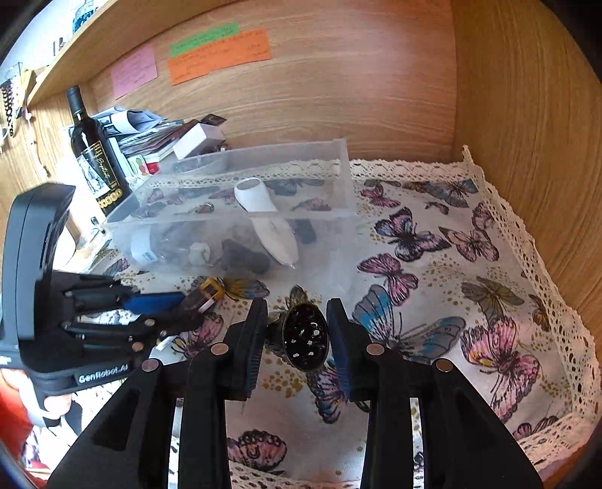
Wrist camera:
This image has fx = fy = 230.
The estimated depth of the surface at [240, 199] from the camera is 10.0 inches.
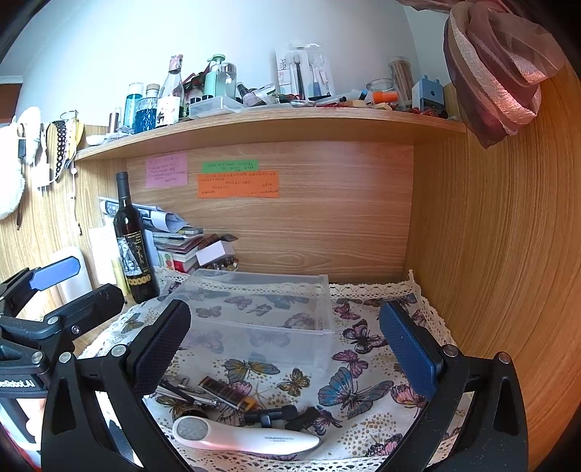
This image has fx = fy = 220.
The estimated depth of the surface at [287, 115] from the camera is 10.1 inches.
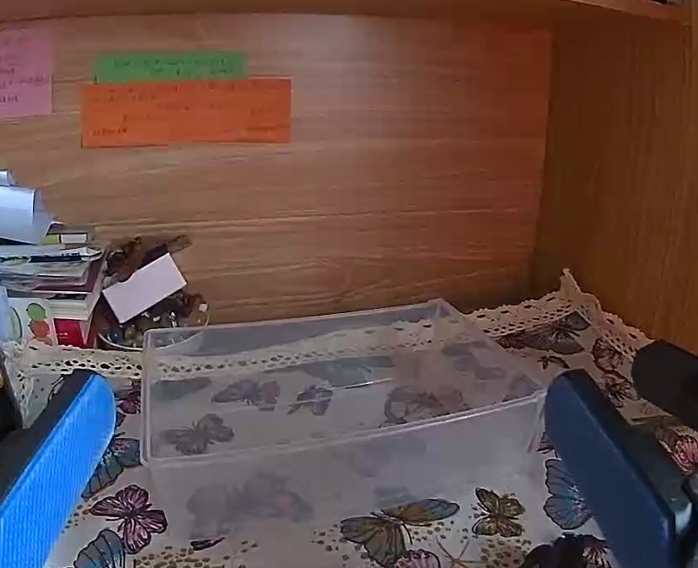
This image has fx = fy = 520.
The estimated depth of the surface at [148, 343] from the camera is 14.3 inches.
